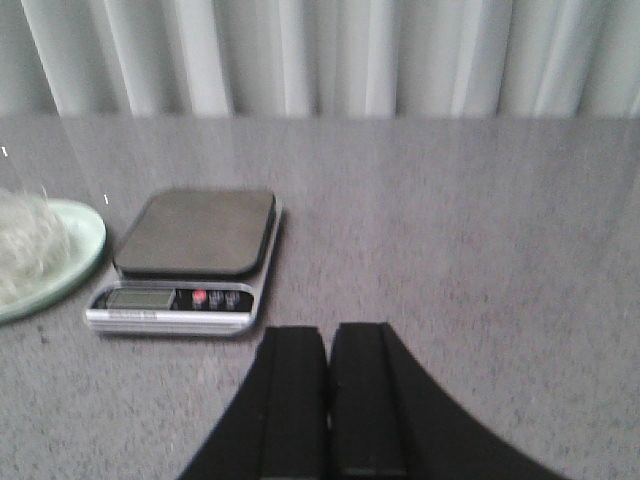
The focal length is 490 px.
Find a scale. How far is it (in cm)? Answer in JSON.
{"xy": [192, 260], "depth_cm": 44.9}
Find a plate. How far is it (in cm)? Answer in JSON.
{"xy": [83, 222], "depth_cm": 54.7}
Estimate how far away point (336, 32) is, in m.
0.738
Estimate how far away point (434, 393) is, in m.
0.082
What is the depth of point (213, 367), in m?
0.396
